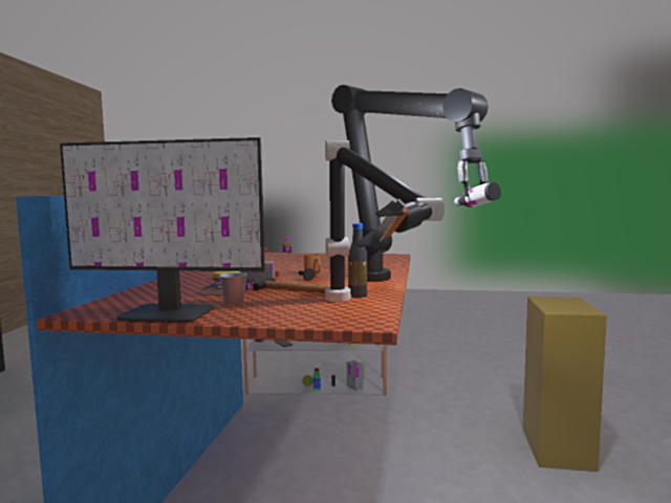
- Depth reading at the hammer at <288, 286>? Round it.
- 1.7 metres
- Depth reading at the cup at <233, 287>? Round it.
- 1.5 metres
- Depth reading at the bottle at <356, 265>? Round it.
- 1.5 metres
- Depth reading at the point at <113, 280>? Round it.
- 1.6 metres
